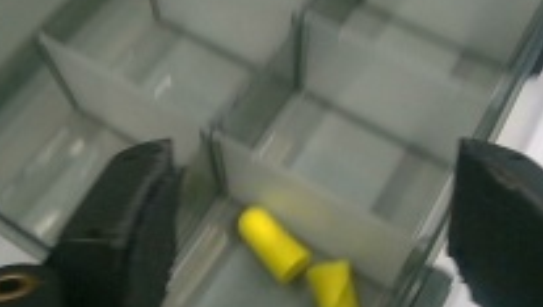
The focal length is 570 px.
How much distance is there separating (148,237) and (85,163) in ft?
0.412

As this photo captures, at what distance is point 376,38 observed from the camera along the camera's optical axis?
0.721 ft

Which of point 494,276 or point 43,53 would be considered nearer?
point 494,276

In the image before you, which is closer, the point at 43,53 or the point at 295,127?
the point at 43,53

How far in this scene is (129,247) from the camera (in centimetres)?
7.1

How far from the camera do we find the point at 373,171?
19.4cm

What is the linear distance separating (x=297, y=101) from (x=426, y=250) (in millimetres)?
82

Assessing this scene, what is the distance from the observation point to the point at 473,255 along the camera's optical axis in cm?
9.3

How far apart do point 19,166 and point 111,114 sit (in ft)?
0.123

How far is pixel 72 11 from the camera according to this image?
17.9cm

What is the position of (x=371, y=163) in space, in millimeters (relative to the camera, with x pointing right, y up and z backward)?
(34, -4, -195)

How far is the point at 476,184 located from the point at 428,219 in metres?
0.098

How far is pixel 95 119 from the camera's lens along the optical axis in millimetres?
200

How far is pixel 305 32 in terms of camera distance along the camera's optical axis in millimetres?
178

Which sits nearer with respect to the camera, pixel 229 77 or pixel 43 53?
pixel 43 53

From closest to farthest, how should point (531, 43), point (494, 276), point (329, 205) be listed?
1. point (494, 276)
2. point (329, 205)
3. point (531, 43)

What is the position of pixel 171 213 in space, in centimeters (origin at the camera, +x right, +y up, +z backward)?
(-1.6, -1.0, -9.4)

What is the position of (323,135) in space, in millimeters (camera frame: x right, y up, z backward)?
(18, 6, -200)

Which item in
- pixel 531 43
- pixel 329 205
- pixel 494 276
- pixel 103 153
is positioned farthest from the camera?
pixel 103 153

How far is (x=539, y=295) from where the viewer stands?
0.248ft

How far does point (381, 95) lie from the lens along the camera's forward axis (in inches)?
7.24

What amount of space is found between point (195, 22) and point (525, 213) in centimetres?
15.7
